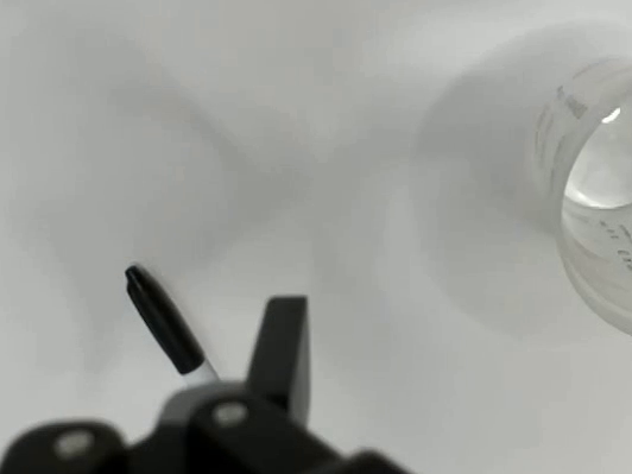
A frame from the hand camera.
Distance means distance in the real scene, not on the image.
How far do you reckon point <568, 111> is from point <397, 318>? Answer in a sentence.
That's roughly 13.5 cm.
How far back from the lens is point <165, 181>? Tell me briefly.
Somewhere near 38.7 cm.
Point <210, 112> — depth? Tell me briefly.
About 37.5 cm.
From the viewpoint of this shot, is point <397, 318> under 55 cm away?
Yes
